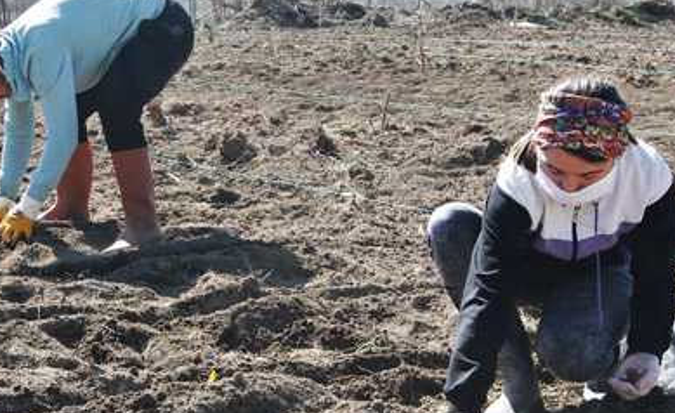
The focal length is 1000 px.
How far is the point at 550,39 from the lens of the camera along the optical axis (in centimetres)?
1661

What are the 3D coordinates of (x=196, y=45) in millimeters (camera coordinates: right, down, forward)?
(-2231, -2549, 15762)

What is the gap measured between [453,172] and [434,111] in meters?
2.33

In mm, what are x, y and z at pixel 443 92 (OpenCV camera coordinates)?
(1044, -1126, 9965)

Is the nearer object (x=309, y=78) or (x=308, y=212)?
(x=308, y=212)

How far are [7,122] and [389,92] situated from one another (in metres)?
5.51

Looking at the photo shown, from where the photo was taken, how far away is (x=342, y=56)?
13275mm

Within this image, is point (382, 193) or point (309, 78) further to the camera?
point (309, 78)

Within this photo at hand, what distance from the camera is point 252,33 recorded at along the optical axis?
61.2ft

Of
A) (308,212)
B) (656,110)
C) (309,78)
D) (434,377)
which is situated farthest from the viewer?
(309,78)

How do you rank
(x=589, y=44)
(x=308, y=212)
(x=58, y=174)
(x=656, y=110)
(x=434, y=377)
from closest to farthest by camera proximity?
1. (x=434, y=377)
2. (x=58, y=174)
3. (x=308, y=212)
4. (x=656, y=110)
5. (x=589, y=44)

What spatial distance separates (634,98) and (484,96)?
146cm

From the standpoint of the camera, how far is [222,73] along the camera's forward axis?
11.8 meters

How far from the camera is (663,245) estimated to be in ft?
9.71

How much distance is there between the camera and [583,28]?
19776 millimetres

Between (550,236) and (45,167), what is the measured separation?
2490mm

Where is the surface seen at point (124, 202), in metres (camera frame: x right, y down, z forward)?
(-1.05, -0.02, 4.86)

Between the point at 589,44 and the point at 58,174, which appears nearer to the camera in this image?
the point at 58,174

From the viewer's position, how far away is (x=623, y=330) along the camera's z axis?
120 inches

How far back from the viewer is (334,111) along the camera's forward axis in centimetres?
892

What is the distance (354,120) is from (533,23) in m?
15.4

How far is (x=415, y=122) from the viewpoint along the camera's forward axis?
8.20 m

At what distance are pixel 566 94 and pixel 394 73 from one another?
8.94 metres
